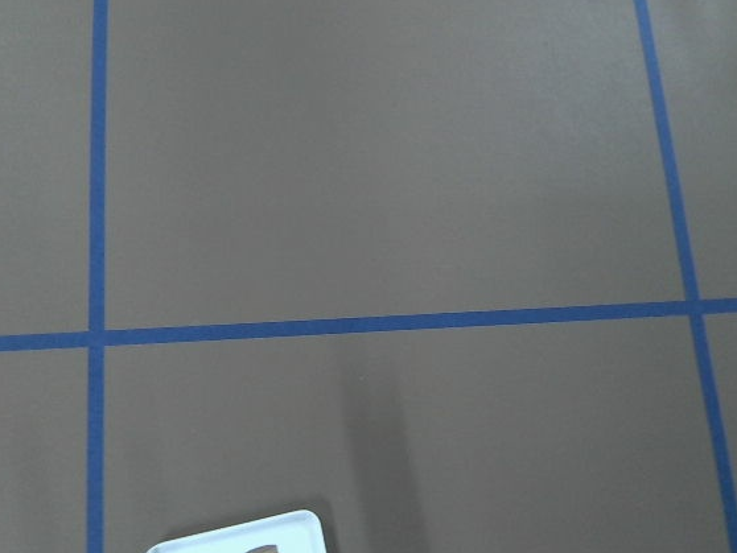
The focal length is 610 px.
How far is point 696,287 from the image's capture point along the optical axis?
432mm

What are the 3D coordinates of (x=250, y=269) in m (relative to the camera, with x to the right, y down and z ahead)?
(-0.078, -0.004, 0.403)

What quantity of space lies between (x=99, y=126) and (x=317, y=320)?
0.199 m

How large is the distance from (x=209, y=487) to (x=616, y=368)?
274mm

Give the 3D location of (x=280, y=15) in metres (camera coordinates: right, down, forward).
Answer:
(-0.063, -0.189, 0.447)

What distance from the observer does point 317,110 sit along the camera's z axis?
433 millimetres

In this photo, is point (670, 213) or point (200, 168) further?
point (670, 213)

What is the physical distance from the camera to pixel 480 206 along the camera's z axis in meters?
0.429

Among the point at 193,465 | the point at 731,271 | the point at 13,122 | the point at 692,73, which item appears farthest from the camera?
the point at 692,73

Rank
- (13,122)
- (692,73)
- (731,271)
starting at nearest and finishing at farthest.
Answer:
(13,122) < (731,271) < (692,73)

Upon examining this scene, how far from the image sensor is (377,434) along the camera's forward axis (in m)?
0.387

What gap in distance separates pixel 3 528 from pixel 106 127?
0.859 ft

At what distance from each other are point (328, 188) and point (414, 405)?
0.514 ft

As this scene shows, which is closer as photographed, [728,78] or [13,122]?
[13,122]

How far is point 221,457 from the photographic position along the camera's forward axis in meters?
0.375

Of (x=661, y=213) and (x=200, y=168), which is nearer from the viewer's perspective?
(x=200, y=168)

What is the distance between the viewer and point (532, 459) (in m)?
0.394

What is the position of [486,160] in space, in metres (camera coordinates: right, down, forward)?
(0.083, -0.082, 0.437)

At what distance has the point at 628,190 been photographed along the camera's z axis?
1.453 feet

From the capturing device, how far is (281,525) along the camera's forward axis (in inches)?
14.44

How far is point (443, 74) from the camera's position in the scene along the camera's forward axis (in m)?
0.449

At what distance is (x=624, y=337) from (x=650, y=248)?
6.7 cm

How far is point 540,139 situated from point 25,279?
36.1 cm
